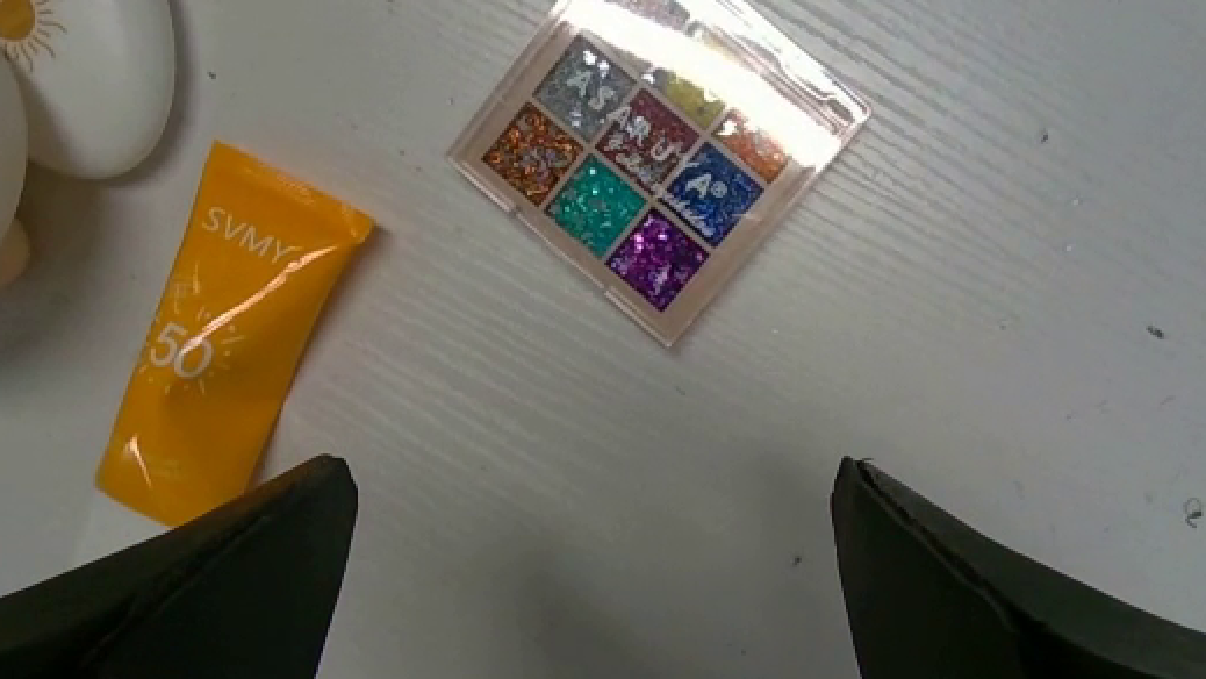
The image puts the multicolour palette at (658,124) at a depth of 212 mm.
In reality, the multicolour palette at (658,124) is 71 mm wide.
